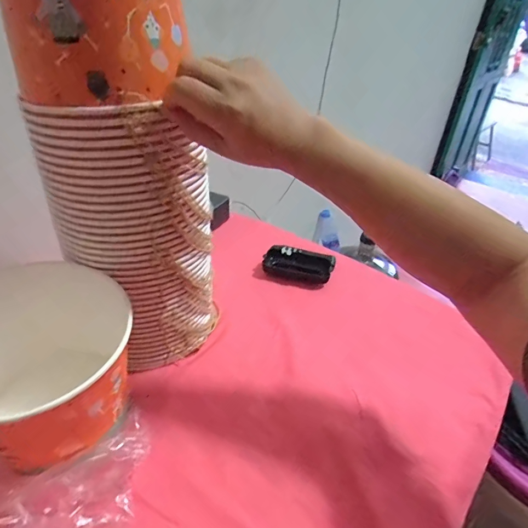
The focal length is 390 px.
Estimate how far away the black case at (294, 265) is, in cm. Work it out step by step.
Opposite edges: (263, 256), (333, 271)
True size ≈ 12.0 cm
Size in the image = √((333 − 263)² + (271 − 256)²) = 72 px
Distance = focal length × true size / size in the image = 390 × 12.0 / 72 = 65.0 cm
